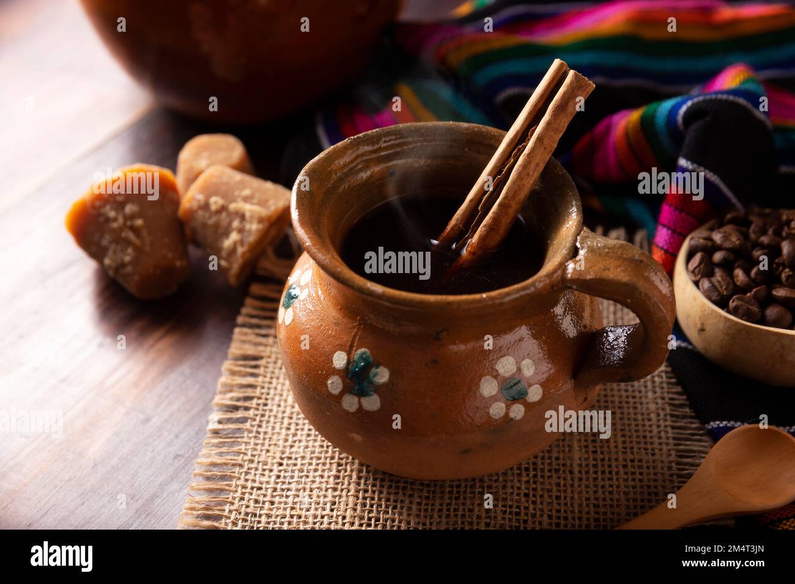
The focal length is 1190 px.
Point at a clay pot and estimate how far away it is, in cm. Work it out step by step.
Position in the image: (455, 335)
Endpoints: (286, 284), (665, 357)
Apparent size = √((665 - 286)² + (357 - 284)²) = 386 px
Real size ≈ 11.6 cm
Distance from the camera = focal length × real size / apparent size = 1190 × 11.6 / 386 = 35.8 cm
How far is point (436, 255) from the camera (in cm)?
38.8
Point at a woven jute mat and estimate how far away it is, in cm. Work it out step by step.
Position in the image: (358, 493)
Endpoints: (203, 449), (696, 465)
Apparent size = √((696 - 203)² + (465 - 449)²) = 493 px
Real size ≈ 16.4 cm
Distance from the camera = focal length × real size / apparent size = 1190 × 16.4 / 493 = 39.6 cm
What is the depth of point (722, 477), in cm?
37.9
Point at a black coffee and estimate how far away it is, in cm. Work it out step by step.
Position in the image: (420, 254)
Endpoints: (345, 237), (540, 264)
Apparent size = √((540 - 345)² + (264 - 237)²) = 197 px
Real size ≈ 6.4 cm
Distance from the camera = focal length × real size / apparent size = 1190 × 6.4 / 197 = 38.7 cm
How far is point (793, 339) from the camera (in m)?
0.397
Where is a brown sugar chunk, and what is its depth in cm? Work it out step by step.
Position in the image: (134, 229)
Endpoints: (107, 177), (166, 295)
Apparent size = √((166 - 107)² + (295 - 177)²) = 132 px
Real size ≈ 5.1 cm
Distance from the camera = focal length × real size / apparent size = 1190 × 5.1 / 132 = 46.0 cm
